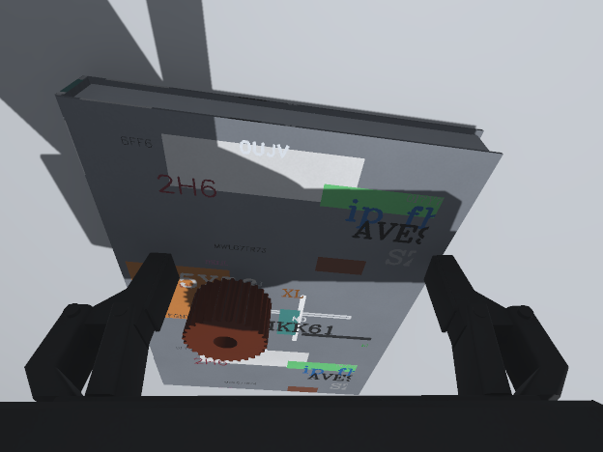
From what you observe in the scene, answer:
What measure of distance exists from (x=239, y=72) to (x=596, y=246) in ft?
0.60

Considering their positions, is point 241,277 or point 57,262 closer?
point 241,277

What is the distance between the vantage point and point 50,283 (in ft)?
0.61

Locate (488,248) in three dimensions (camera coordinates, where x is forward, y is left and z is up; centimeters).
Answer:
(16.0, -9.1, -1.1)

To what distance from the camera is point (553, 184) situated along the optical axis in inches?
5.27

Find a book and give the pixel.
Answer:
(275,218)

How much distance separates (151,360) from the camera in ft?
0.81

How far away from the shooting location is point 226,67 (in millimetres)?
106

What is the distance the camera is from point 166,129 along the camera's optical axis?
0.10m

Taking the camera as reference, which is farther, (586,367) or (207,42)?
(586,367)

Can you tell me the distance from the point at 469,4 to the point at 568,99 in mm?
51

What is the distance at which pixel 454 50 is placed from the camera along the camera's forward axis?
101 millimetres

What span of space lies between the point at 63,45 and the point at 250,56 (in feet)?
0.19

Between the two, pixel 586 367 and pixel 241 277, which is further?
pixel 586 367

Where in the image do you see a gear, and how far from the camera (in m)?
(228, 318), 0.139 m

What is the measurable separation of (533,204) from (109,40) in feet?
0.56

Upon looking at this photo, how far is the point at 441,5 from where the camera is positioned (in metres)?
0.09

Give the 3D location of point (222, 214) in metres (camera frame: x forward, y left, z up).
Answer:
(0.126, 0.030, 0.004)

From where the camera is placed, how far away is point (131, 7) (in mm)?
95
